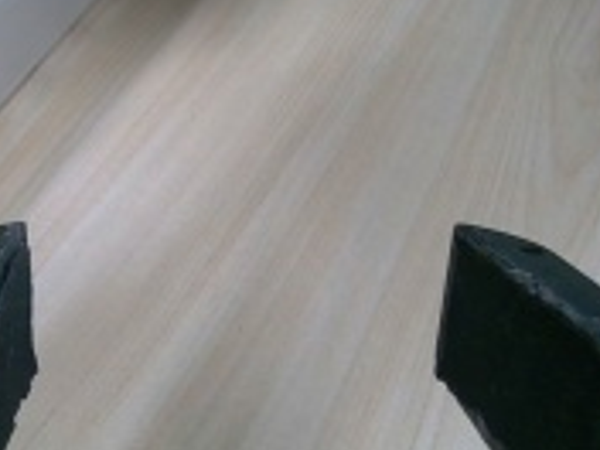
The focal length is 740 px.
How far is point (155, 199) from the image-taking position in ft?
0.688

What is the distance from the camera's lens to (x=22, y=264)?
0.301 ft

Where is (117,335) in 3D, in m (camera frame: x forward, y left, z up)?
(0.183, 0.046, -0.028)

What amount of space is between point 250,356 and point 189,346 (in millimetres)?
16

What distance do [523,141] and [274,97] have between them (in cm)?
8.3

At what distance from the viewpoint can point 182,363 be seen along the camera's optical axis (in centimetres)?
18.3

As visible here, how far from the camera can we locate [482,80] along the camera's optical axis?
0.899 feet

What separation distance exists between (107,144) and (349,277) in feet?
0.266

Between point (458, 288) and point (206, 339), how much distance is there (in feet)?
0.324

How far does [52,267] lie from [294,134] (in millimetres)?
89

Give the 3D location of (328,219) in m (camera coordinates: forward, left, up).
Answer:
(0.220, -0.007, 0.001)

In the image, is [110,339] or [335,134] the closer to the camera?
[110,339]

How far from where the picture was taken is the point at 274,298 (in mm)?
201

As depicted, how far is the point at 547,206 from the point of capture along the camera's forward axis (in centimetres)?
24.4

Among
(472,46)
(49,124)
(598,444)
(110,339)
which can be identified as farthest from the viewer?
(472,46)

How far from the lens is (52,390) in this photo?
170mm

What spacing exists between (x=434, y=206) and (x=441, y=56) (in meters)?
0.070

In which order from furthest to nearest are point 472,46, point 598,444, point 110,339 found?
1. point 472,46
2. point 110,339
3. point 598,444

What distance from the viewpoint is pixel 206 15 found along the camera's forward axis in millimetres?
261

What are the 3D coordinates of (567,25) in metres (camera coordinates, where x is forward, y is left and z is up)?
(0.304, -0.100, 0.076)

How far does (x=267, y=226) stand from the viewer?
0.214 m

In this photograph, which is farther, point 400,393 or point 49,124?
point 49,124

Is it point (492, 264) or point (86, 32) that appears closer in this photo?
point (492, 264)
